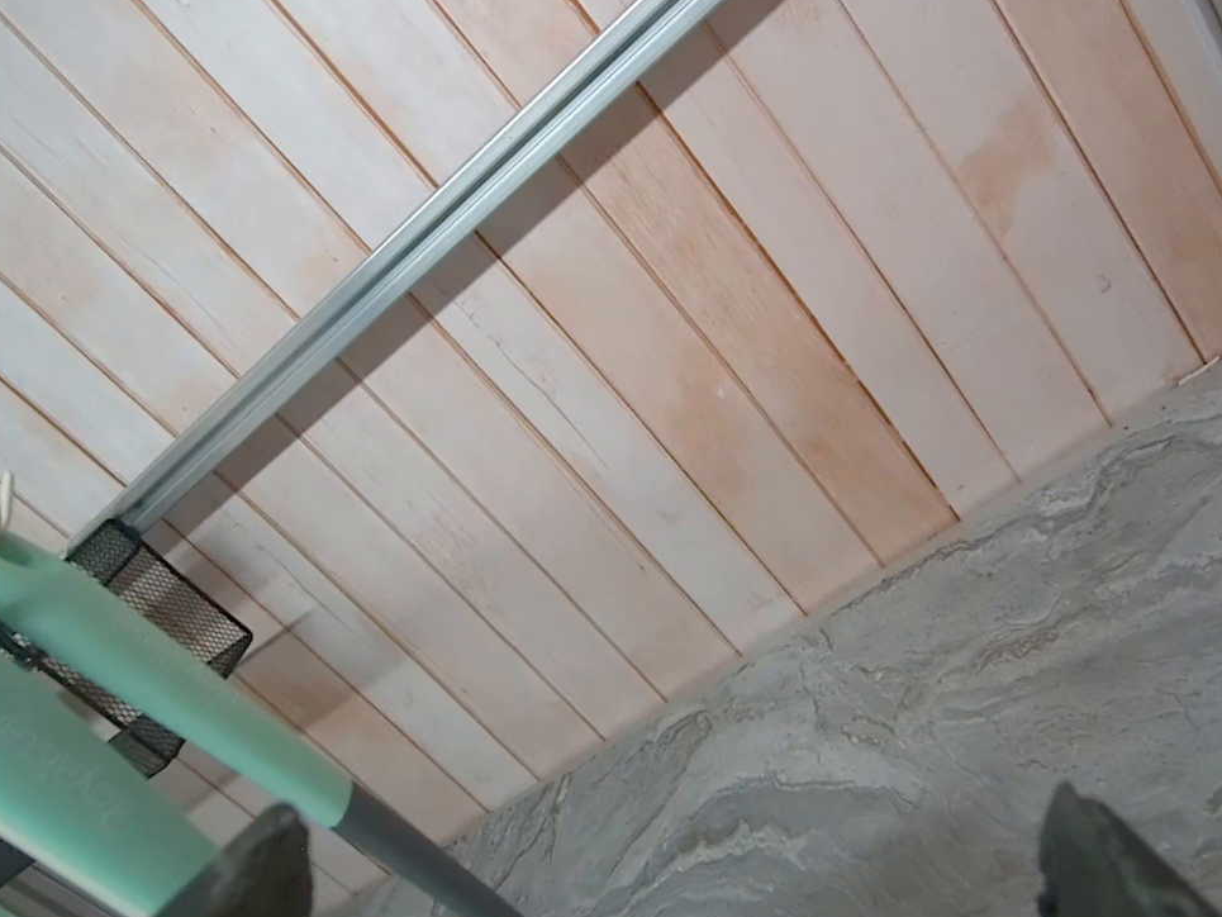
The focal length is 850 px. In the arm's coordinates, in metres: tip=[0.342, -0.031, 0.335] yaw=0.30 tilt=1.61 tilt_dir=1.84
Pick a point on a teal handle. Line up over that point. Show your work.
Teal handle: pixel (32, 587)
Going straight down, the gripper lands: below the picture
Error right in the picture ≈ -0.134 m
Error up in the picture ≈ 0.088 m
Picture right, in the arm's axes = (cos(yaw), sin(yaw)) = (cos(0.30), sin(0.30)) = (0.955, 0.296)
Picture up, in the arm's axes = (-sin(yaw), cos(yaw)) = (-0.296, 0.955)
Move = error right · picture right + error up · picture up = -0.134 · (0.955, 0.296) + 0.088 · (-0.296, 0.955) = (-0.154, 0.044) m
New position = tip + move = (0.342, -0.031) + (-0.154, 0.044) = (0.188, 0.013) m
Length of the move = √((-0.154)² + 0.044²) = 0.160 m
Already lined up (within 0.02 m)? 0.160 ≥ 0.02, so no
